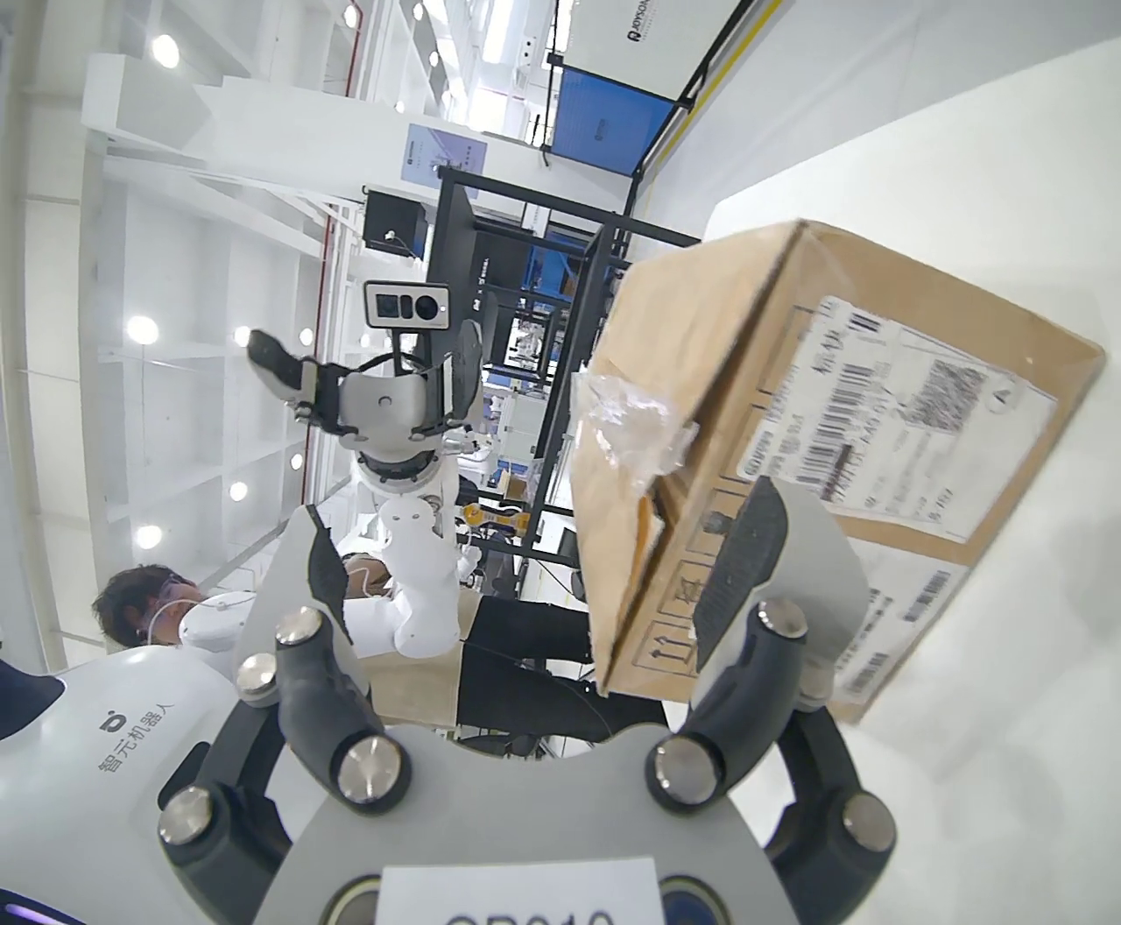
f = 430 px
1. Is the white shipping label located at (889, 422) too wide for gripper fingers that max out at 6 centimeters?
Yes
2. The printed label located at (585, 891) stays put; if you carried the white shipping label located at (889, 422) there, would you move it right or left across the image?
Left
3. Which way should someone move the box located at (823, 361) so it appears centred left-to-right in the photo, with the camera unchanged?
Left
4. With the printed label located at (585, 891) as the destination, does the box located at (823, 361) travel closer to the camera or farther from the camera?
Closer
